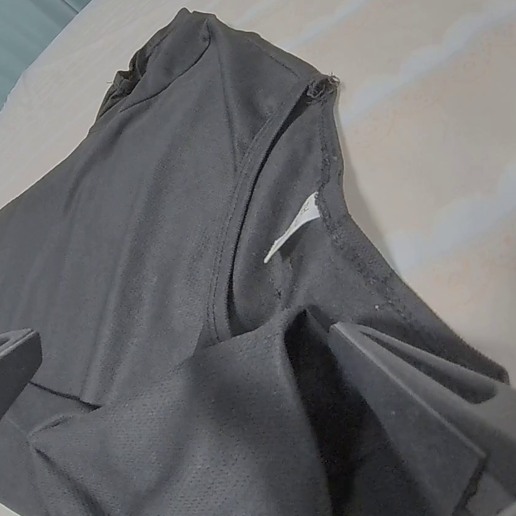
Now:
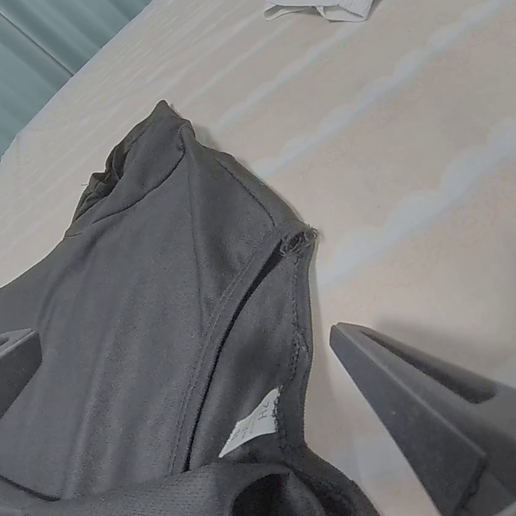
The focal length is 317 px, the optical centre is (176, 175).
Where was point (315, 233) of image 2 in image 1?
[338, 82]
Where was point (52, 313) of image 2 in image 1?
[79, 199]
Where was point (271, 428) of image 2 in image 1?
[314, 213]
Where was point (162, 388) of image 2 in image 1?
[199, 227]
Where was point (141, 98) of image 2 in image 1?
[160, 13]
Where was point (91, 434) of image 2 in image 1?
[126, 287]
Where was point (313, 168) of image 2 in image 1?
[332, 39]
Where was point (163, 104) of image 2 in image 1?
[184, 11]
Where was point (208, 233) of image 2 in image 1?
[239, 92]
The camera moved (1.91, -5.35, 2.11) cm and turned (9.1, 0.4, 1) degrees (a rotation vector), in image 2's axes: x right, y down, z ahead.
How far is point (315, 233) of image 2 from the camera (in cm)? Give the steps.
Same point in image 1: (338, 82)
Lens distortion: too large to triangulate
Depth ≈ 14.2 cm
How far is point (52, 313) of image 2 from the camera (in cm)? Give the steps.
Same point in image 1: (79, 199)
Lens distortion: too large to triangulate
Depth ≈ 25.5 cm
